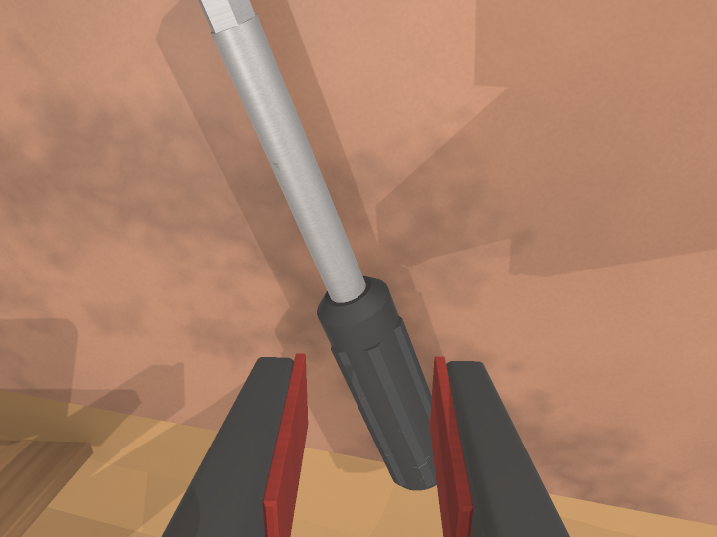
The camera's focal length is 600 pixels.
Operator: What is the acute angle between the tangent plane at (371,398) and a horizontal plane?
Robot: ~10°.
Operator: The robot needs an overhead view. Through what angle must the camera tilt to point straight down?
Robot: ~36°.
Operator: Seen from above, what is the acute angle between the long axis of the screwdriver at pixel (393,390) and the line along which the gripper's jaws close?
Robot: ~71°.
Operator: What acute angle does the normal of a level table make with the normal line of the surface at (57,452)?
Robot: ~77°.
